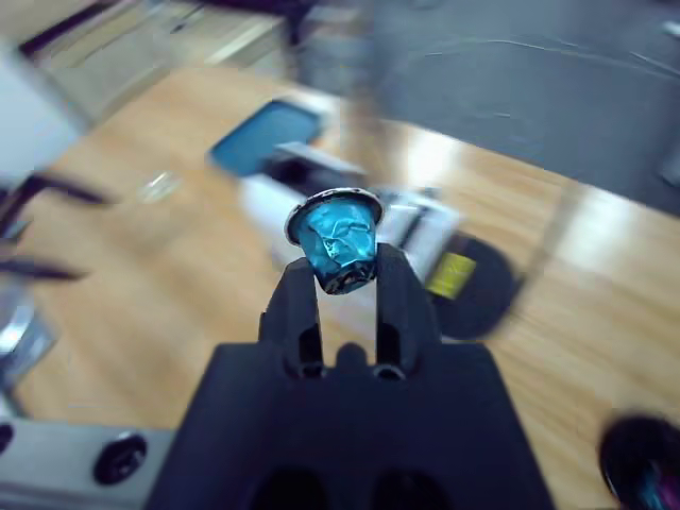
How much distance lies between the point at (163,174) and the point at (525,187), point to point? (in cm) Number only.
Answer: 70.0
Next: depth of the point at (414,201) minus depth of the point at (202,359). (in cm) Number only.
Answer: -19.0
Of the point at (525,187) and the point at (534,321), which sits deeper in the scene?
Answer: point at (525,187)
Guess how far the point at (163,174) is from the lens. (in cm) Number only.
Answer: 65.9
